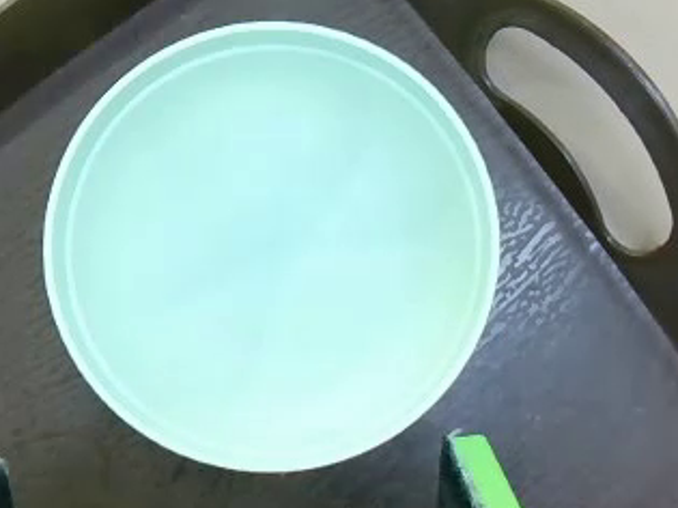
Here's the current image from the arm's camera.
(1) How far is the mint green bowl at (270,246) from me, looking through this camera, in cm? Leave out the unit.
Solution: 19.9
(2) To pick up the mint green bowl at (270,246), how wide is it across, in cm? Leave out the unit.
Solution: 11.3
